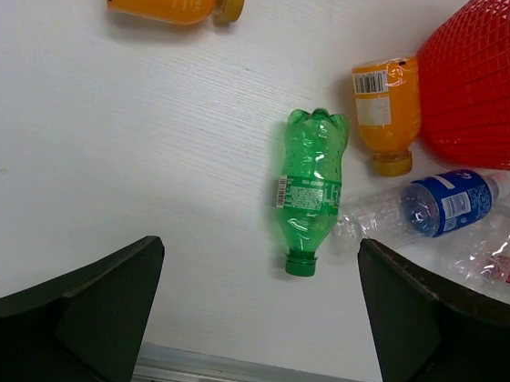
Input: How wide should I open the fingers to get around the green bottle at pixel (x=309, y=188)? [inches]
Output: Around 2.3 inches
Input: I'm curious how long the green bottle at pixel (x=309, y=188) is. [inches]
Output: Around 6.2 inches
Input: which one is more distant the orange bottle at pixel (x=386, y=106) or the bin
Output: The orange bottle
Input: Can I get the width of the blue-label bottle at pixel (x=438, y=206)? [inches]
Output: Around 2.3 inches
